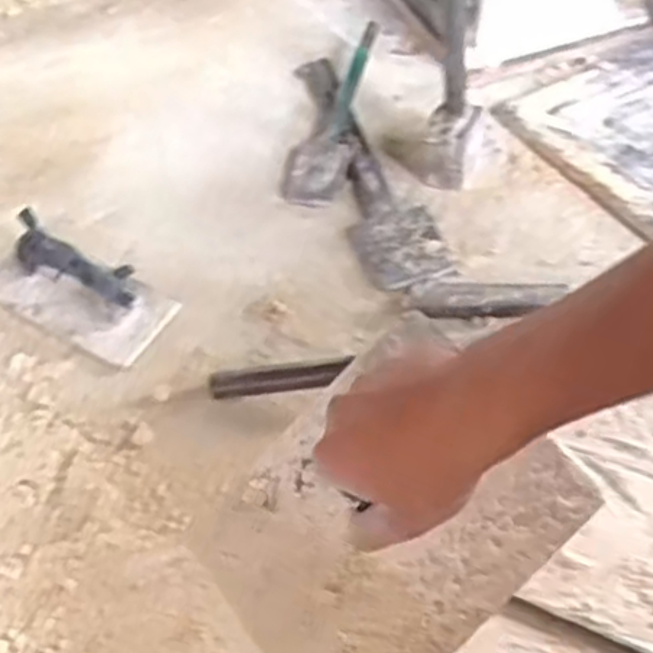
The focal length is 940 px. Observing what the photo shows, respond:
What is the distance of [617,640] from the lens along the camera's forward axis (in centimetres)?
65.2

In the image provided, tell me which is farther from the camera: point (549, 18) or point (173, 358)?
point (549, 18)

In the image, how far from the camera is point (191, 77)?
1045 mm

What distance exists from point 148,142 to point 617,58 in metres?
0.52

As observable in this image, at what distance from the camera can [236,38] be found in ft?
3.61

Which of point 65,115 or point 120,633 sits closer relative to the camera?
point 120,633

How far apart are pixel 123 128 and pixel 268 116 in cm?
15.8

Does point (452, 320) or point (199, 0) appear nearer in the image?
point (452, 320)

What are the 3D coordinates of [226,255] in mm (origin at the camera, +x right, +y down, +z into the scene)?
(-96, -68, 901)

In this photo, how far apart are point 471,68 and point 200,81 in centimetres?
29.8

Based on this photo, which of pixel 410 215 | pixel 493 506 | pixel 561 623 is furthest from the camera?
pixel 410 215

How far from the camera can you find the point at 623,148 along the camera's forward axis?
0.94 meters

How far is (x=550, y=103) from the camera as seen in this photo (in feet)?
3.21

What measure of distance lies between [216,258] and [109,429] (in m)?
0.20

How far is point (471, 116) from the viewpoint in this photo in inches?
34.99

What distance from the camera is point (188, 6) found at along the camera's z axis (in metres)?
1.15

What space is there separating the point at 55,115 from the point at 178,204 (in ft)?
0.68

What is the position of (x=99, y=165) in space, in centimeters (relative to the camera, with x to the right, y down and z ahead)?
(-23.8, -16.8, 98.3)

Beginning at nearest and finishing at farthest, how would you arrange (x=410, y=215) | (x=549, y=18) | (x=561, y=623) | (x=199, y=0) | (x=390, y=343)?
(x=390, y=343), (x=561, y=623), (x=410, y=215), (x=549, y=18), (x=199, y=0)

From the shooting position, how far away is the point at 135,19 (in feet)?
3.75

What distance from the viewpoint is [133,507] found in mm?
745

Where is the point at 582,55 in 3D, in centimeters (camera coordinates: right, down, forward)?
(28.5, -30.1, 104.2)

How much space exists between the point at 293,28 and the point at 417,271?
416mm
